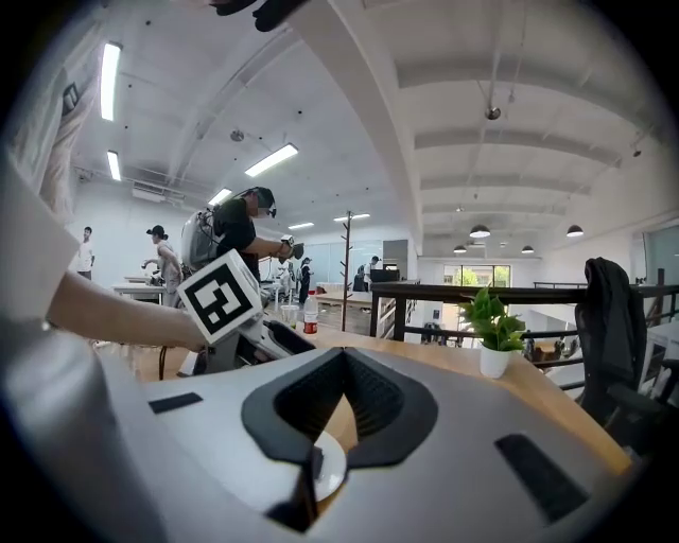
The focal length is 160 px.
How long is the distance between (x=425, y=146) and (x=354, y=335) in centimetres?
368.8

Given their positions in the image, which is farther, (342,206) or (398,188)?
(342,206)

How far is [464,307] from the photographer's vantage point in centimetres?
46.4

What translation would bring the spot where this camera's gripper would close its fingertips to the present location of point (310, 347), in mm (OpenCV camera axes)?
(-44, 74, 138)

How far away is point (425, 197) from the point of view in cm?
445.9

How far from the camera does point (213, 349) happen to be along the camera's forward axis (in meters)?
0.12

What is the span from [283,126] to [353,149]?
4.938 feet

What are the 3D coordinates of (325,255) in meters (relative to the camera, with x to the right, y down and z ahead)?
(-0.645, -0.556, 6.198)

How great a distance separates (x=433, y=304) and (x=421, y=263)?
70.61 inches

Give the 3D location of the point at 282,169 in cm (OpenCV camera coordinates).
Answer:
(-154.0, -261.9, 365.9)

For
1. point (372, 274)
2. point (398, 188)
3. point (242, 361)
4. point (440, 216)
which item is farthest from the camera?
point (440, 216)

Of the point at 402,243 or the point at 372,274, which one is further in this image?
the point at 402,243

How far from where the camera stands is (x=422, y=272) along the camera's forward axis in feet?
20.67

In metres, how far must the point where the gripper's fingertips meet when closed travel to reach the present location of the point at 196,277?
0.14

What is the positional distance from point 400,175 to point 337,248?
4572mm

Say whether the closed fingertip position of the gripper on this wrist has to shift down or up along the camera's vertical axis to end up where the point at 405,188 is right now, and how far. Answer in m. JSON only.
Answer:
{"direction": "up", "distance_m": 1.099}

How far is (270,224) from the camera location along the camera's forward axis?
6198mm

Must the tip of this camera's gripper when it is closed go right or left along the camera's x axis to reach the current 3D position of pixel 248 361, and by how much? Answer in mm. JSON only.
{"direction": "left", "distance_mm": 96}

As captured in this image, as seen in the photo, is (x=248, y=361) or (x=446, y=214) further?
(x=446, y=214)

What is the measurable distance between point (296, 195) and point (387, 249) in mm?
3753

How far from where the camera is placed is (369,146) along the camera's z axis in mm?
2902

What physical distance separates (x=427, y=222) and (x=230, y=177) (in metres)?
6.99

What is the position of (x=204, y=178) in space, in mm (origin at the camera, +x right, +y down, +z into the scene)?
(-3987, -2633, 3436)

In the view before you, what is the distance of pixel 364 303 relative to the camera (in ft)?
5.73

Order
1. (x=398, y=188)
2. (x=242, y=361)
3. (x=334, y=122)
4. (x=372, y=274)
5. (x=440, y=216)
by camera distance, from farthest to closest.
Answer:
(x=440, y=216) → (x=372, y=274) → (x=334, y=122) → (x=398, y=188) → (x=242, y=361)

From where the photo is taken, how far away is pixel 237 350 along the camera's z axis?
0.14 meters

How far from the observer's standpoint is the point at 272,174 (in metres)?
3.86
